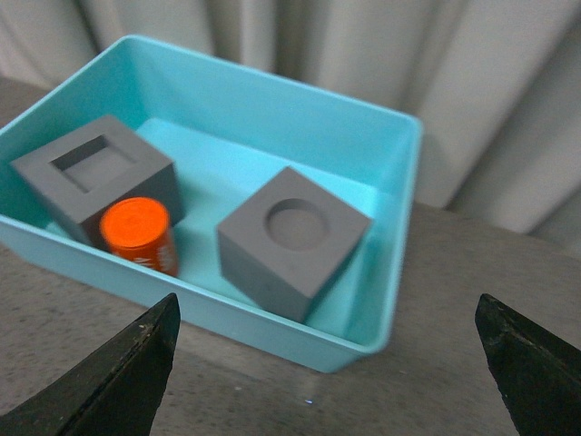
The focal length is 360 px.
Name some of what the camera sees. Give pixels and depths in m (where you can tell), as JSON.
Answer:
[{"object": "box", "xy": [393, 227]}, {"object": "cylinder", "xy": [135, 232], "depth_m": 0.258}]

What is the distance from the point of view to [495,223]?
1.402ft

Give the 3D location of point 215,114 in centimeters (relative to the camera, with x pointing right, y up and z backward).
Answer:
(-8.8, 12.5, -41.9)

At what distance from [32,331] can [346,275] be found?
27.3cm

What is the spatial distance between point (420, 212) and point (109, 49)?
37.5cm

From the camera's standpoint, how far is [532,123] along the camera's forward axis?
1.138 ft

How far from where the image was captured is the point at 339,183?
42.5cm

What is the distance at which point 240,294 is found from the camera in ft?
1.062

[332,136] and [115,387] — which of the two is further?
[332,136]

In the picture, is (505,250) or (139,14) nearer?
(139,14)

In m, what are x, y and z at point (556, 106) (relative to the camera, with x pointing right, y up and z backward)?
(0.240, 0.105, -0.325)

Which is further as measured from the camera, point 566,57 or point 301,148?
point 301,148

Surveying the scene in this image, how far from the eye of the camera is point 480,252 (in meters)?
0.394

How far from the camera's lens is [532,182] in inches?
14.66

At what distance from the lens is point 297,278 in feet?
0.829

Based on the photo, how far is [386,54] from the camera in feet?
1.084

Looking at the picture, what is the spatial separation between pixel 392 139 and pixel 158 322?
336 millimetres

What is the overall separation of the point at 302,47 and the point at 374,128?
111mm
